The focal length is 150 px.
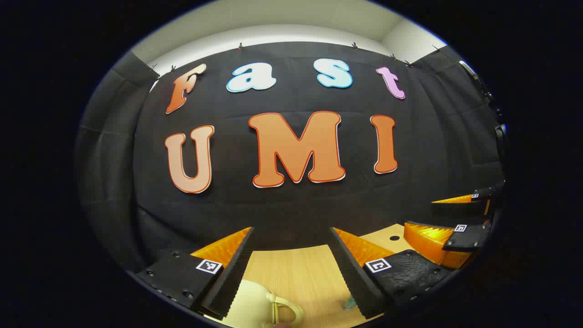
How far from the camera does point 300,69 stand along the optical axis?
58.0 cm

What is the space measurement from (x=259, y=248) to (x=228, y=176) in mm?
435

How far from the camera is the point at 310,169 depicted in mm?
599

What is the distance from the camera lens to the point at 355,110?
602 mm

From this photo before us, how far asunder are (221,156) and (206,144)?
3.84 inches

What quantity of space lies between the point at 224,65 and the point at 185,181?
0.72 m

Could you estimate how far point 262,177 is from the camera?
1.894 feet

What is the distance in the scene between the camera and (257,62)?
567mm

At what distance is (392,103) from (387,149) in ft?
1.07

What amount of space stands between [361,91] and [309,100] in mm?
301

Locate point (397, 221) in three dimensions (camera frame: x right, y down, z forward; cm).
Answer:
(63.6, 36.8, 65.1)

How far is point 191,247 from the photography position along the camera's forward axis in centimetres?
57.9

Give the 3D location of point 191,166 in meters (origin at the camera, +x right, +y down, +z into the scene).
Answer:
(-0.457, -0.006, 0.550)

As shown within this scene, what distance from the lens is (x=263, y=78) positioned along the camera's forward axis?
1.860ft

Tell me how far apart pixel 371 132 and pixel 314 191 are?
1.394 ft

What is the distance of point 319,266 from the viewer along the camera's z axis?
469mm

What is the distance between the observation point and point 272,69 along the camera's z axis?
0.57 meters

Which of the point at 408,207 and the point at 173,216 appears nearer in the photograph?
the point at 173,216

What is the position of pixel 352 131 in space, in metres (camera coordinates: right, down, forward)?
(0.280, -0.184, 0.610)
